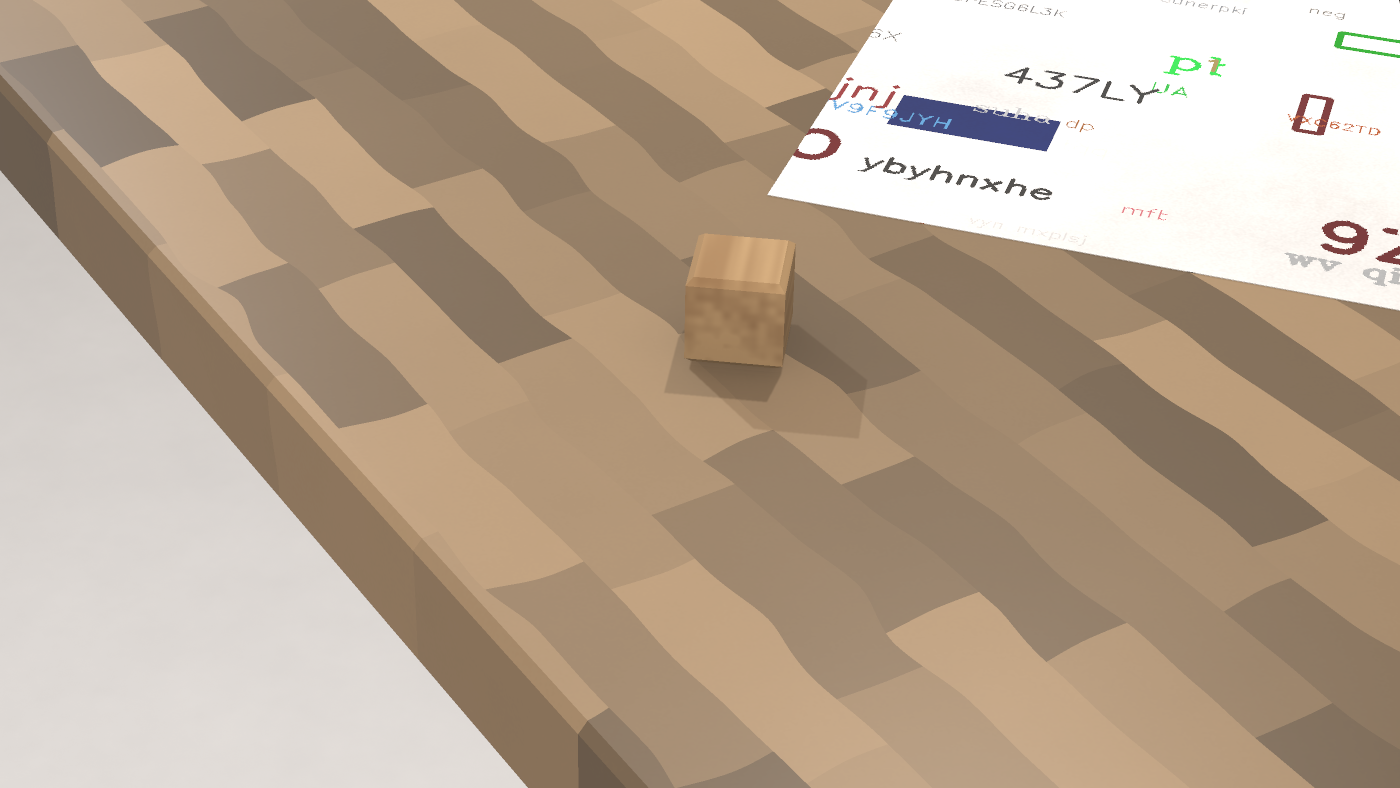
nearer the camera, point (1318, 329) or point (1327, 83)	point (1318, 329)
the block at (739, 300) range from camera	53 cm
depth at point (721, 246)	54 cm
